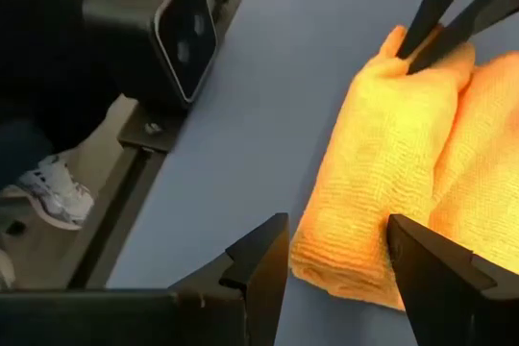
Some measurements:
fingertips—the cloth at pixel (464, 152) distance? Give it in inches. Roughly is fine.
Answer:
3in
